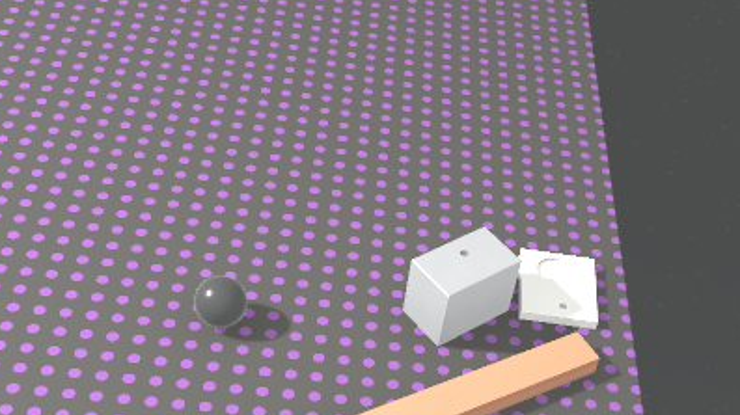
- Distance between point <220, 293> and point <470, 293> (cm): 19cm
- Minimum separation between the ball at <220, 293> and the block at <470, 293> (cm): 12cm
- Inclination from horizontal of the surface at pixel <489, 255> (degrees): 0 deg
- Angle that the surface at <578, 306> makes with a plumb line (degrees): 90 deg
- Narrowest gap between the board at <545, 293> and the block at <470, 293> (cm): 1cm
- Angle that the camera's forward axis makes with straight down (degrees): 49 deg
